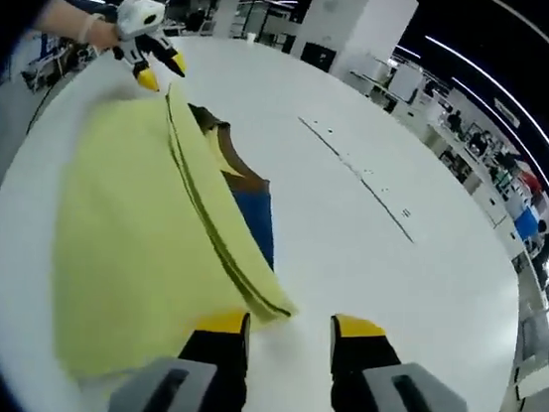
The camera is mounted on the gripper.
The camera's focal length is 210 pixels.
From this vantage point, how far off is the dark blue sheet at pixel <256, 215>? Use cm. Around 17.9 cm
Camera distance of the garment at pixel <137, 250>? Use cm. Around 12.8 cm
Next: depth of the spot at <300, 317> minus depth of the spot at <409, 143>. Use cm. Around -41.7 cm
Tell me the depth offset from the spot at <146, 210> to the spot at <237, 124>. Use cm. Around 13.8 cm
